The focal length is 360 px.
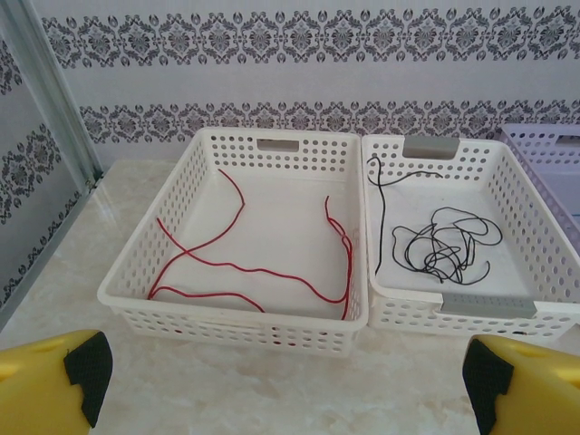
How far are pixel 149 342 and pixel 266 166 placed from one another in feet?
1.063

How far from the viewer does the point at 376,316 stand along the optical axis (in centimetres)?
37.1

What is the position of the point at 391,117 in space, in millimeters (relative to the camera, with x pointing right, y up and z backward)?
(179, 173, -595)

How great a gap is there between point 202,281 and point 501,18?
543 mm

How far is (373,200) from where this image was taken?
54.6 centimetres

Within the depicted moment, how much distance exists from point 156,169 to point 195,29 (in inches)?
9.55

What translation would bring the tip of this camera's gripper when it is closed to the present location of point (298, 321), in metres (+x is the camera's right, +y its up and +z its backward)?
(0.012, -0.054, -0.219)

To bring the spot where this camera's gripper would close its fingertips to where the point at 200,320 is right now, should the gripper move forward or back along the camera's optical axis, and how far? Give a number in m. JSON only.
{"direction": "forward", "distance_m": 0.233}

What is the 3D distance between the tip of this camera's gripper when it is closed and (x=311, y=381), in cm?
28.7

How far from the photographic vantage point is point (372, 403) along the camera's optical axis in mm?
334

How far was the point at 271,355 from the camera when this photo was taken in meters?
0.372

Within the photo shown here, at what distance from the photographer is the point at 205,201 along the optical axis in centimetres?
55.7

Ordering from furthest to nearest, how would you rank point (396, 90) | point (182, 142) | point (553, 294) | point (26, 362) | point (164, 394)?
1. point (182, 142)
2. point (396, 90)
3. point (553, 294)
4. point (164, 394)
5. point (26, 362)

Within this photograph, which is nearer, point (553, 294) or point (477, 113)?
point (553, 294)

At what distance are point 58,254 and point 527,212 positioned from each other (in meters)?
0.619

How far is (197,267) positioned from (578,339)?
0.438m

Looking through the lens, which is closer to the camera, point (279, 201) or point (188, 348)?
point (188, 348)

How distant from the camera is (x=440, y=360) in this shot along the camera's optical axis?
36.3 centimetres

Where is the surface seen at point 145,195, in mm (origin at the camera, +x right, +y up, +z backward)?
(-225, 41, -578)

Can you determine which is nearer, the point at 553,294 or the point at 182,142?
the point at 553,294

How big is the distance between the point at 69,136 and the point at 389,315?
1.907 feet

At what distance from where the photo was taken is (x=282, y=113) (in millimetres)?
595

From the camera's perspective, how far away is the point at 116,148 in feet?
2.107

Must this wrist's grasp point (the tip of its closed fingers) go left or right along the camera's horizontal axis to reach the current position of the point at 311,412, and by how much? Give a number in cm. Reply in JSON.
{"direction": "right", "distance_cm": 2.5}

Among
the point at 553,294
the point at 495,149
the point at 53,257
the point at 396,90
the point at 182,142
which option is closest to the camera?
the point at 553,294

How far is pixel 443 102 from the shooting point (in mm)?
577

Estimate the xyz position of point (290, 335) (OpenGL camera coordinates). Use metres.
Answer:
(0.006, -0.110, -0.340)
